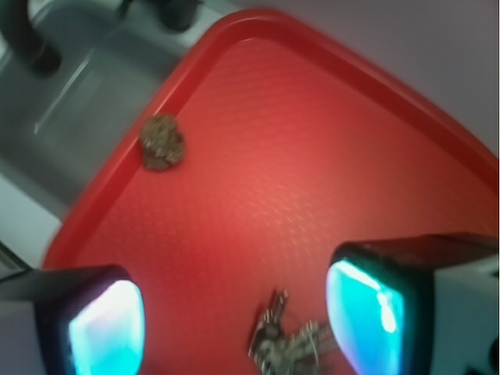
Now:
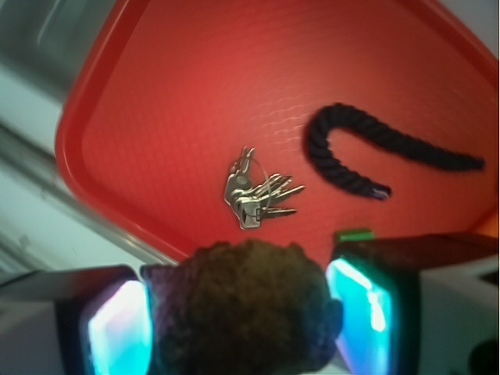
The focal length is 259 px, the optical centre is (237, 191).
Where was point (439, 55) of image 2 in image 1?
[462, 183]
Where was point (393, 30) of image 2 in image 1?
[420, 160]
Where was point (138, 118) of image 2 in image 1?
[150, 241]
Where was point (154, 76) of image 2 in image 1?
[173, 196]
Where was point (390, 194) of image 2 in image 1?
hidden
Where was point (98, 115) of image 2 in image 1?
[102, 234]
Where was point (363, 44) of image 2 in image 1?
[393, 174]
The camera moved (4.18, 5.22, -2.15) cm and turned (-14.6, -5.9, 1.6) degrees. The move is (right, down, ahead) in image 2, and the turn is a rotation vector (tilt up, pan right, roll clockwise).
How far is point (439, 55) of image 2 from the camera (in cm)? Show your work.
Match in image 1: (462, 183)
Lens distortion: too large to triangulate
Depth ~ 19.7 cm
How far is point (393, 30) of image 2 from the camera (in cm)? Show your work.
Match in image 1: (420, 160)
Lens distortion: too large to triangulate
Depth ~ 19.7 cm
